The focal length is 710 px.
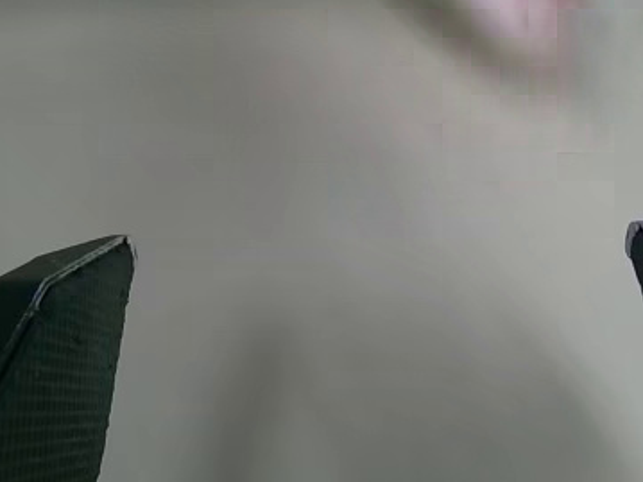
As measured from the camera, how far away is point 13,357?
66mm

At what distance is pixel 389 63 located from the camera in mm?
304

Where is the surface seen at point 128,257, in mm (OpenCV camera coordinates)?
(-28, 2, 103)

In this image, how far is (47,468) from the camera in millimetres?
72

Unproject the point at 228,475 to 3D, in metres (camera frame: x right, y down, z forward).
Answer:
(-0.020, 0.050, 0.155)

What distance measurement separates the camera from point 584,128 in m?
0.307

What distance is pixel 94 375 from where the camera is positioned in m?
0.087

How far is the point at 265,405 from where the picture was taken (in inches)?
6.71

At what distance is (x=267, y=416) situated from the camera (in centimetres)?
16.9

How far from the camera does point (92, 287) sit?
87 mm

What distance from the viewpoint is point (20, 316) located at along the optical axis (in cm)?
7.0
